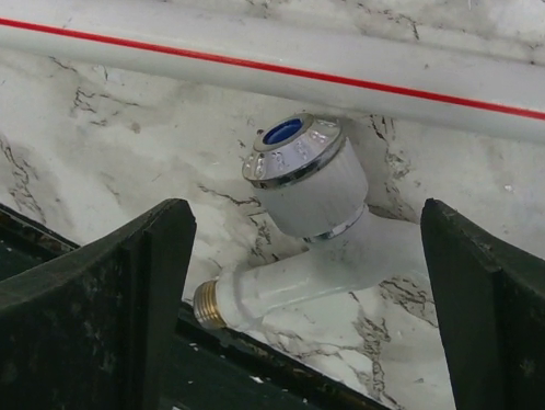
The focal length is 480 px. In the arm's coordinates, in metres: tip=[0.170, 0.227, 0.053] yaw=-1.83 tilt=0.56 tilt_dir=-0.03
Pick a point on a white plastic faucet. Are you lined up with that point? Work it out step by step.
White plastic faucet: at (315, 214)
Spot straight below the gripper: (307, 204)
Gap right in the picture ≈ 0.003 m
Gap up in the picture ≈ -0.003 m
Picture right, in the arm's axes = (cos(yaw), sin(yaw)) = (cos(-1.83), sin(-1.83)) = (-0.256, -0.967)
Picture up, in the arm's axes = (-sin(yaw), cos(yaw)) = (0.967, -0.256)
Move = gap right × picture right + gap up × picture up = 0.003 × (-0.256, -0.967) + (-0.003) × (0.967, -0.256) = (-0.004, -0.002) m
Target = tip + move = (0.170, 0.227) + (-0.004, -0.002) = (0.166, 0.225) m
Length of the move = √((-0.004)² + (-0.002)²) = 0.004 m
Lined up (within 0.02 m)? 0.004 < 0.02, so yes
